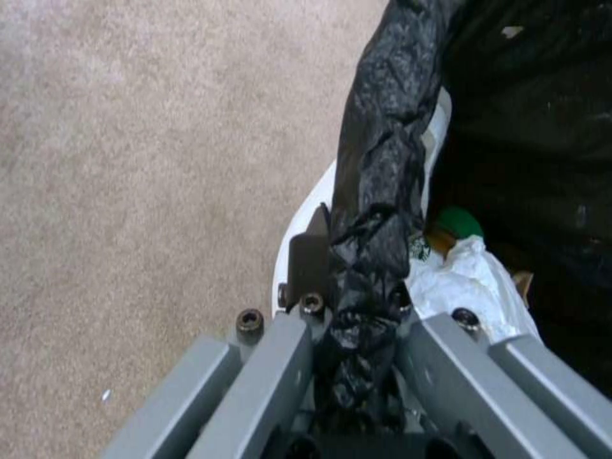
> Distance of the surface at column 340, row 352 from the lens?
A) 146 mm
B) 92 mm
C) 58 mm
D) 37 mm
B
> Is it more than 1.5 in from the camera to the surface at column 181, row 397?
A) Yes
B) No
A
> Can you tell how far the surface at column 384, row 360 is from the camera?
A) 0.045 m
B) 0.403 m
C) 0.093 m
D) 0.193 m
C
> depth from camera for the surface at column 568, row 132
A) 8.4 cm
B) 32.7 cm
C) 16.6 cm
C
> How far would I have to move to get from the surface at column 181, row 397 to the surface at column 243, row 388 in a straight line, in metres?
0.015 m.
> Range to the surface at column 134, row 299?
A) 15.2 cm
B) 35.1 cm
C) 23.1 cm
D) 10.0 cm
B
